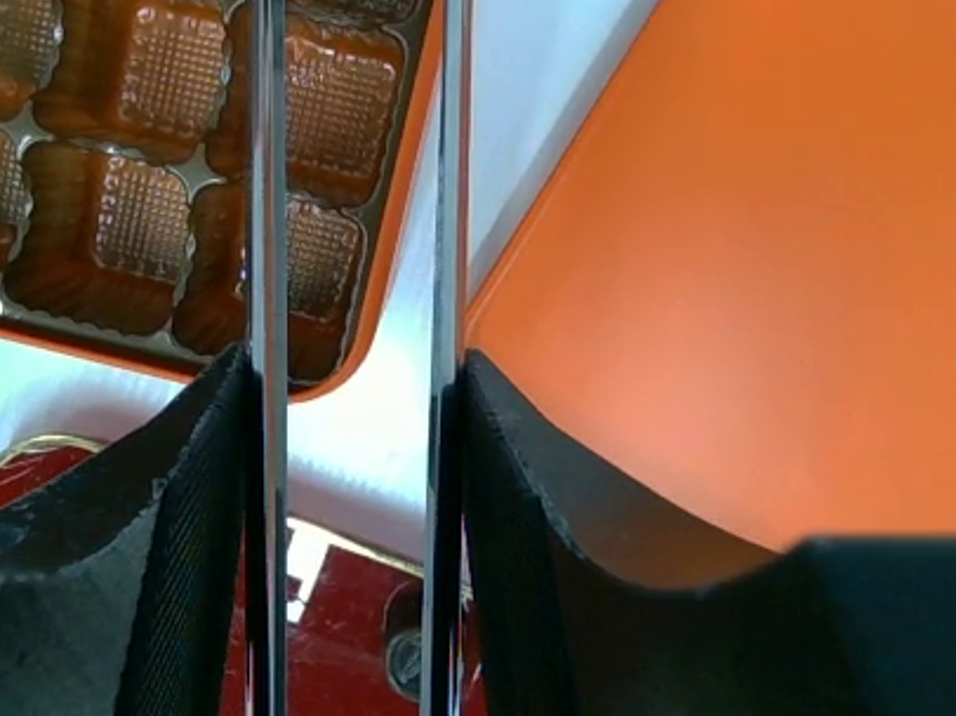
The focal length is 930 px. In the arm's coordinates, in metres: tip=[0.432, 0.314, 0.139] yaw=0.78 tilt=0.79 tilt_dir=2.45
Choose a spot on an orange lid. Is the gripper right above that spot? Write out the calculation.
Orange lid: pixel (808, 279)
Spot straight below the gripper: (384, 316)
Offset right in the picture ~ 0.114 m
Offset up in the picture ~ 0.004 m
Picture right, in the arm's axes = (cos(yaw), sin(yaw)) = (cos(0.78), sin(0.78)) = (0.711, 0.703)
Picture up, in the arm's axes = (-sin(yaw), cos(yaw)) = (-0.703, 0.711)
Move = offset right * picture right + offset up * picture up = 0.114 * (0.711, 0.703) + 0.004 * (-0.703, 0.711) = (0.078, 0.083) m
Target = tip + move = (0.432, 0.314) + (0.078, 0.083) = (0.510, 0.397) m
Distance to move = sqrt(0.078**2 + 0.083**2) = 0.114 m
Lined up (within 0.02 m)? 0.114 >= 0.02, so no
